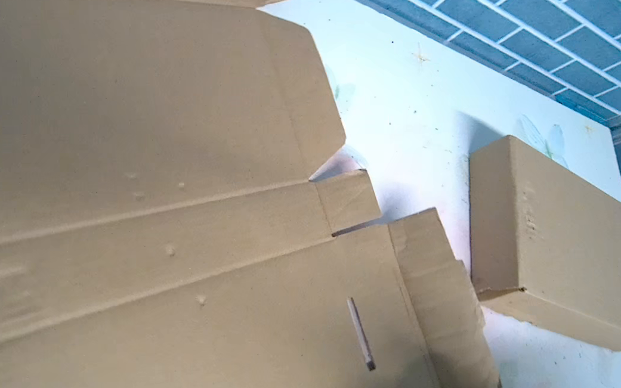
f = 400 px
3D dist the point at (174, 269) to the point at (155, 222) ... 3.4 centimeters.
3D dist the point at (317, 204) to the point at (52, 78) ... 21.7 centimeters.
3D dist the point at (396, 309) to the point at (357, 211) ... 8.8 centimeters.
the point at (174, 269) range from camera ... 27.2 centimeters.
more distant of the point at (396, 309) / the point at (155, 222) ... The point at (396, 309).
